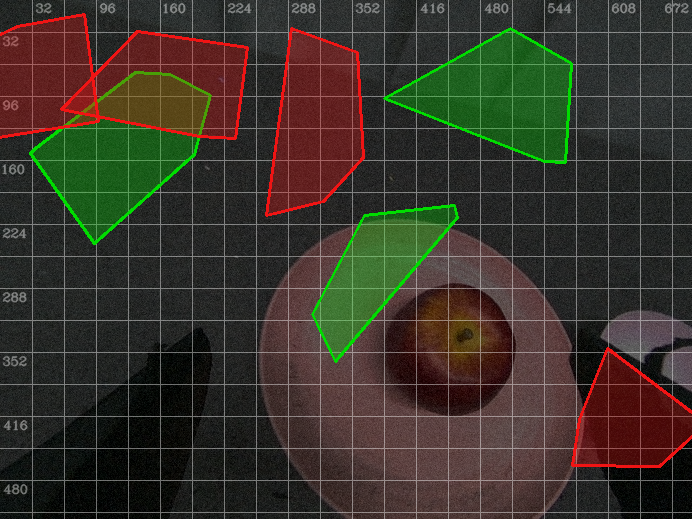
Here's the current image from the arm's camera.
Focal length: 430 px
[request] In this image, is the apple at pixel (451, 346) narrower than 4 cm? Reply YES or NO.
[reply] NO
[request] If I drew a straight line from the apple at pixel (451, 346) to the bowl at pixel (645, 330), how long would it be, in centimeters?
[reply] About 19.5 cm
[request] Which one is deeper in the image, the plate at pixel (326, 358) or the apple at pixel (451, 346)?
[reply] The plate
